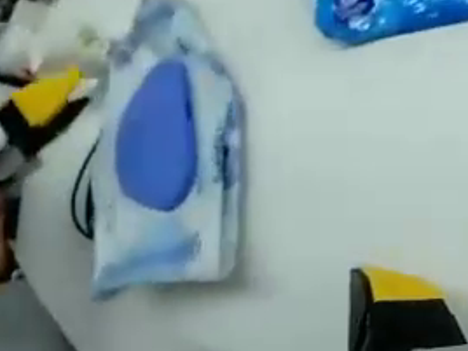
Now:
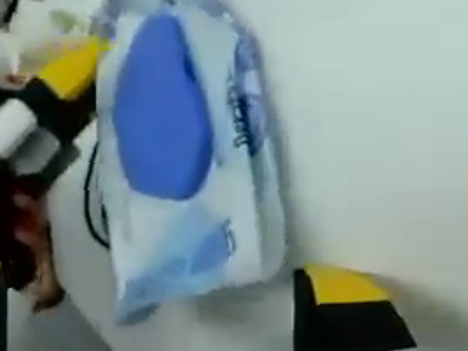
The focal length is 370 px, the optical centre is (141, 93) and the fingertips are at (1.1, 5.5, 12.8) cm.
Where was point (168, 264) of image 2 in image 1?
[141, 257]
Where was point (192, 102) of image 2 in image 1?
[186, 136]
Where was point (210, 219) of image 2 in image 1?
[182, 229]
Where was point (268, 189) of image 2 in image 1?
[231, 217]
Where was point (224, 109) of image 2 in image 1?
[210, 150]
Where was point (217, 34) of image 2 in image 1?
[216, 89]
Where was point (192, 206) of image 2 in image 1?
[170, 217]
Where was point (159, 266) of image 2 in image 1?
[134, 257]
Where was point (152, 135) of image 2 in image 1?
[149, 155]
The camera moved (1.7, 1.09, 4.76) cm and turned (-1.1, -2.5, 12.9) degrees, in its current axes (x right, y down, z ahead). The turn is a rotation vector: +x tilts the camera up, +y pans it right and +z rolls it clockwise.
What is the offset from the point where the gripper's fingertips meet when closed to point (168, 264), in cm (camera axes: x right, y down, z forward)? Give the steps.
Match in image 1: (141, 257)
Lens distortion: large, but it has little effect on this depth
With the camera's turn undone = (141, 257) rotated by (1.1, 2.5, -12.9) degrees = (193, 243)
Shift in x = 193 - 168 = 25 px
Pixels from centre = 193 - 141 = 52 px
Depth = (focal length * move right - pixels from centre * move ahead) / shift = (370 * 1.7 - 52 * 4.76) / 25 = (629 - 247.52) / 25 = 381.48 / 25 = 15.3 cm
Right of the camera: about 1.2 cm
Down from the camera: about 7.7 cm
Offset = (right, down, depth) - fingertips = (1.2, 7.7, 15.3) - (1.1, 5.5, 12.8) = (0.1, 2.2, 2.5) cm
If I closed now, would that point be between the fingertips? no
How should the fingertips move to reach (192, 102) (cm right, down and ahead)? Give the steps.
Match in image 1: (186, 136)
Lens distortion: small
With the camera's turn undone = (186, 136) rotated by (1.1, 2.5, -12.9) degrees = (210, 116)
Shift in x = 210 - 192 = 18 px
Pixels from centre = 210 - 141 = 69 px
Depth = (focal length * move right - pixels from centre * move ahead) / shift = (370 * 1.7 - 69 * 4.76) / 18 = (629 - 328.44) / 18 = 300.56 / 18 = 16.7 cm
Right of the camera = (x - centre x) * depth / focal length = (192 - 141) * 16.7 / 370 = 2.3 cm
Down from the camera = (y - centre y) * depth / focal length = (102 - 93) * 16.7 / 370 = 0.4 cm
Offset = (right, down, depth) - fingertips = (2.3, 0.4, 16.7) - (1.1, 5.5, 12.8) = (1.2, -5.1, 3.9) cm
If I closed now, would that point be between the fingertips? no
